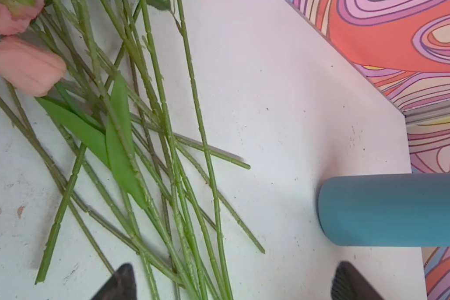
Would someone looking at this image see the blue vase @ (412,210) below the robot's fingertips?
No
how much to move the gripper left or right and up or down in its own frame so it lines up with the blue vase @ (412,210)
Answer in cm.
Right 22.2 cm; down 17.6 cm
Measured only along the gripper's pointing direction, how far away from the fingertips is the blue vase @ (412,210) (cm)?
21.2 cm
